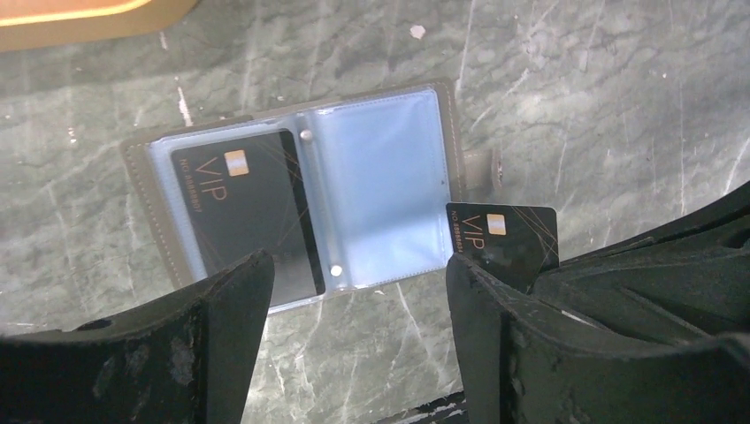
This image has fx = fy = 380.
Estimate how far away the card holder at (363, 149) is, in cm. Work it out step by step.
Physical span ≈ 16.1 cm
Edge pixels: (155, 236), (463, 172)
Span in the image = √((463 - 155)² + (236 - 172)²) = 315 px
Depth = focal length · physical span / span in the image = 380 · 16.1 / 315 = 19.4 cm
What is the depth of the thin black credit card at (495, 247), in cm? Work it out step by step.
Physical span ≈ 5.2 cm
Edge pixels: (452, 245), (557, 251)
Span in the image = √((557 - 452)² + (251 - 245)²) = 105 px
Depth = focal length · physical span / span in the image = 380 · 5.2 / 105 = 18.8 cm
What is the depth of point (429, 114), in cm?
18.9
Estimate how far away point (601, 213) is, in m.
0.245
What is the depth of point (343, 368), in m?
0.229
